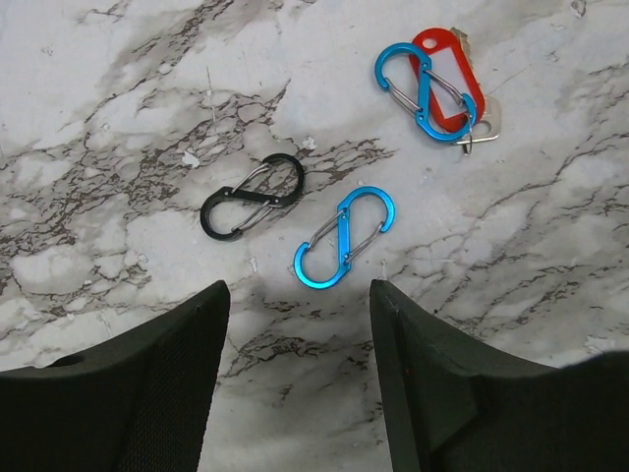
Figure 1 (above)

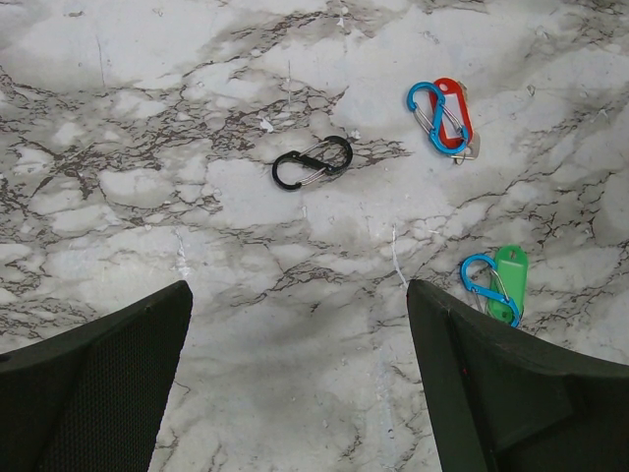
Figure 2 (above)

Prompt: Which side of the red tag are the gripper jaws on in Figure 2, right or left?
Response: Left.

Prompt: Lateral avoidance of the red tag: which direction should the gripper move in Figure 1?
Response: Left.

